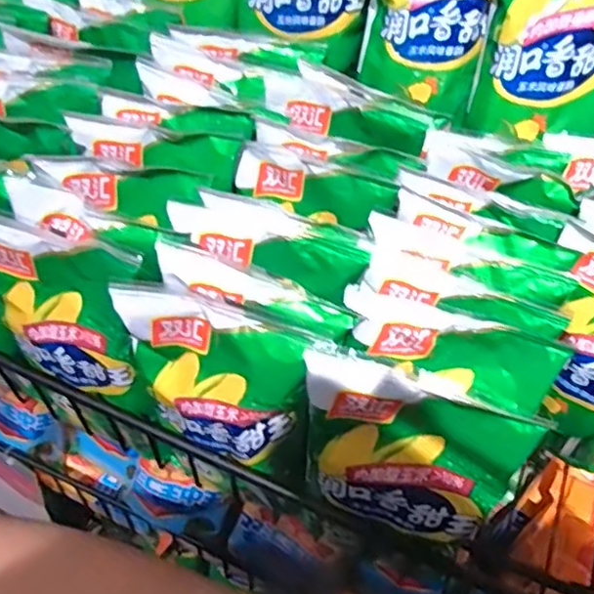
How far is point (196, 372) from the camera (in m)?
0.303
